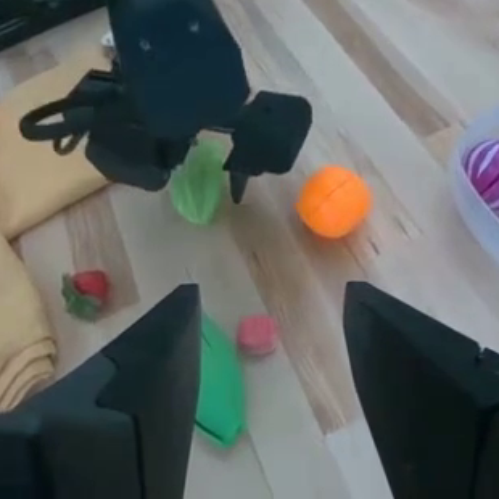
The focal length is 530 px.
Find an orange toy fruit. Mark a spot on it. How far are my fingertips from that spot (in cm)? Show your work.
Where the fingertips would meet: pixel (275, 302), depth ≈ 10.9 cm
Orange toy fruit: pixel (335, 202), depth ≈ 37.3 cm
Ahead = object depth - fingertip depth = 37.3 - 10.9 = 26.4 cm
Right of the fingertips ≈ 6.8 cm
Down from the fingertips ≈ -2.6 cm
Total distance = √(ahead² + right² + down²) = √(26.4² + 6.8² + (-2.6)²) = 27.4 cm
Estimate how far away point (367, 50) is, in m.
0.507
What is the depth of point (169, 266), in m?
0.426
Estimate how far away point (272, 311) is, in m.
0.386
